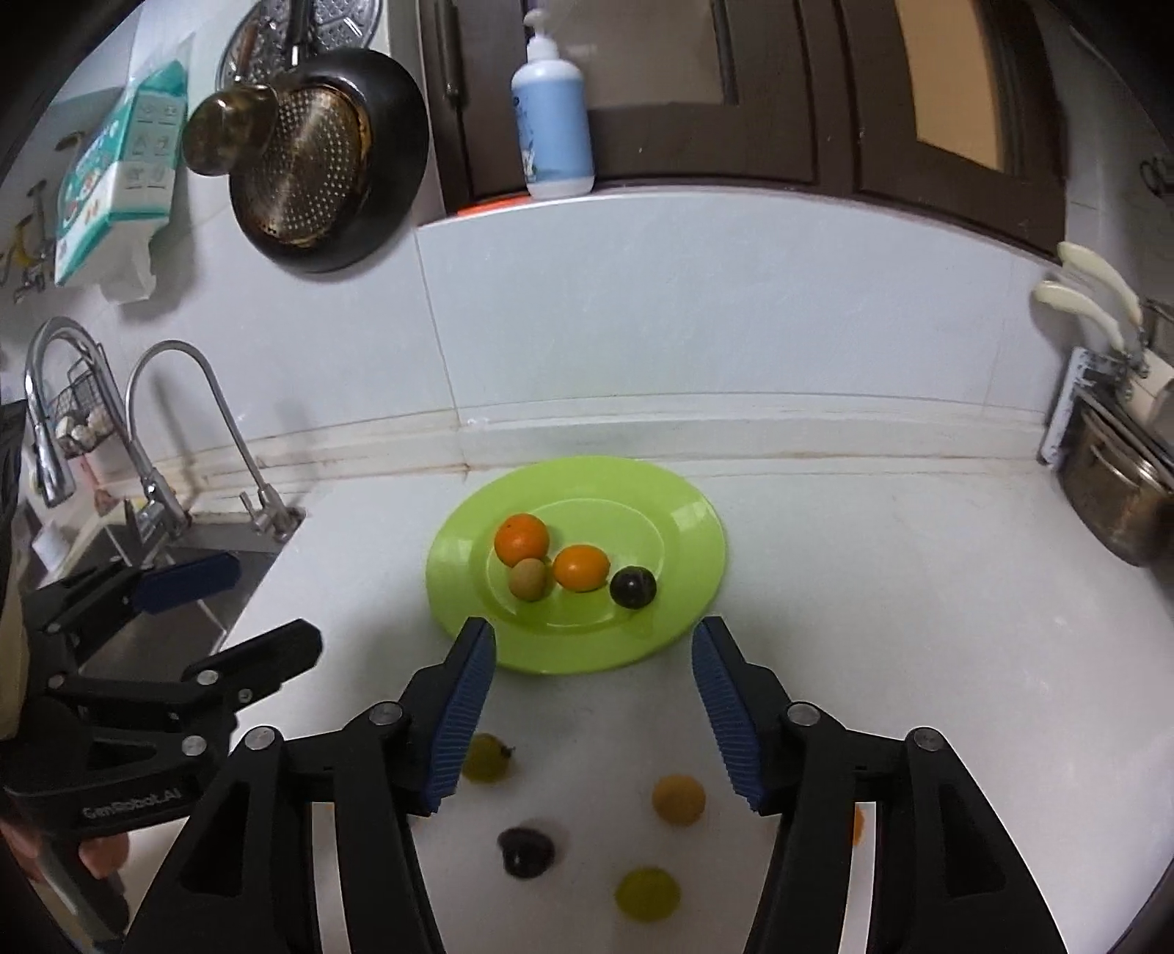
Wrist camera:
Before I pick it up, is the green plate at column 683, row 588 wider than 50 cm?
No
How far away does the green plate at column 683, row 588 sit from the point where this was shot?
The depth is 29.1 cm.
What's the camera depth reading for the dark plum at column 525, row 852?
Close to 16.1 cm.
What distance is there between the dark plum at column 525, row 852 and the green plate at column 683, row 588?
That's roughly 19.0 cm.
